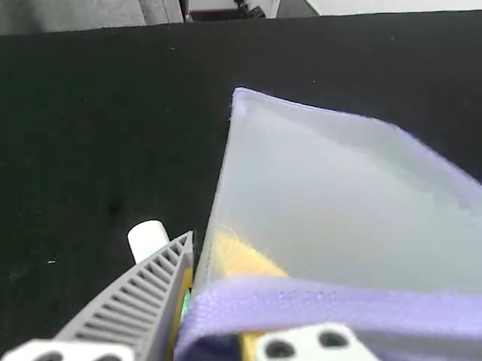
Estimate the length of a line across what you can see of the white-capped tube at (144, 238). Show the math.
Physical span ≈ 2.1 cm
Endpoints: (130, 248), (164, 227)
Apparent span = √((164 - 130)² + (248 - 227)²) = 40 px
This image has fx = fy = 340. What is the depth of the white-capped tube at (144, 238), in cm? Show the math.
Distance = focal length × physical span / apparent span = 340 × 2.1 / 40 = 17.9 cm
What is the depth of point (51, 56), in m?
0.297
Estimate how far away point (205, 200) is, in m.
0.227
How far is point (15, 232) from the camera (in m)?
0.201
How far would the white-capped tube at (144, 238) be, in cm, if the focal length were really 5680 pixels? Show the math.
Distance = focal length × physical span / apparent span = 5680 × 2.1 / 40 = 298.2 cm
